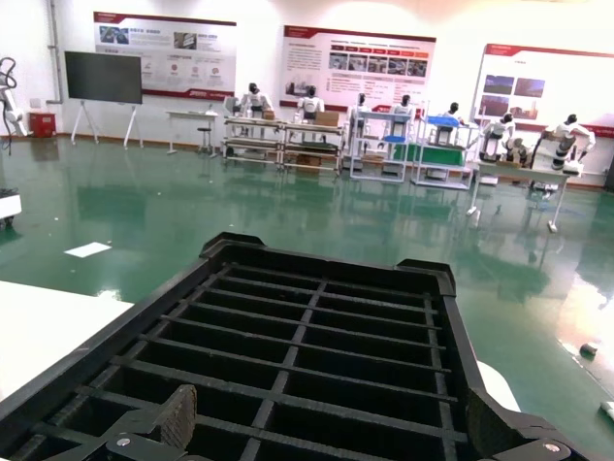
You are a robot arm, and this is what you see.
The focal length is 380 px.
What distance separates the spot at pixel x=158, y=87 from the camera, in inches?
257.8 inches.
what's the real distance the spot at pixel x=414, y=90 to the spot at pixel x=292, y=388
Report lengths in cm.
640.5 centimeters.
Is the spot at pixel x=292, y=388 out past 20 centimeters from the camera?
Yes.
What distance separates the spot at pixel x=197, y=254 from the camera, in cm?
273.5 centimeters.
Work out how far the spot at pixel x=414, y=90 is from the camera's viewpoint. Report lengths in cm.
603.3 centimeters.
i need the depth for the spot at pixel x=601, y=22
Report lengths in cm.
546.9 centimeters.
